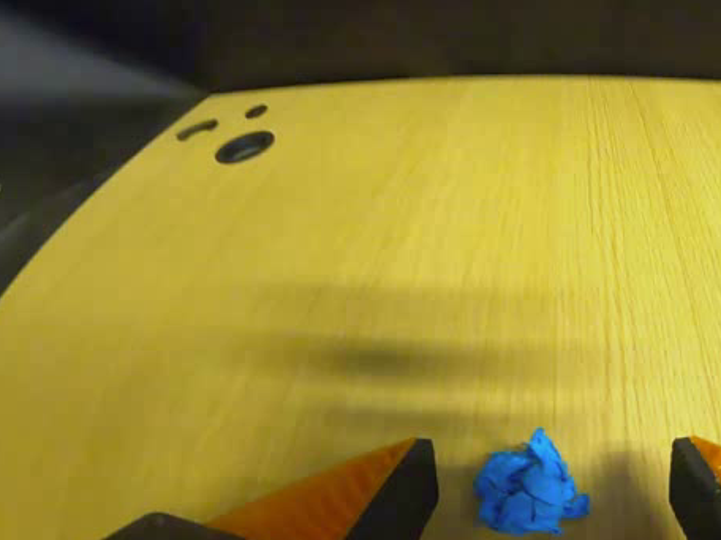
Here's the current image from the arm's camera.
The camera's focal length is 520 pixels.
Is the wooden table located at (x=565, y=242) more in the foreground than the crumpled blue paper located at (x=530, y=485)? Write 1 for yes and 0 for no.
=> 0
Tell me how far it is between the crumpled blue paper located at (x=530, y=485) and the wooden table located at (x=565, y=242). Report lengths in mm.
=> 155 mm.
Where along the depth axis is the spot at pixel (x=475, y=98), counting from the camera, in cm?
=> 41.6 cm.
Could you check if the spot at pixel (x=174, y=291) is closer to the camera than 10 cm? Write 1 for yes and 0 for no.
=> 0
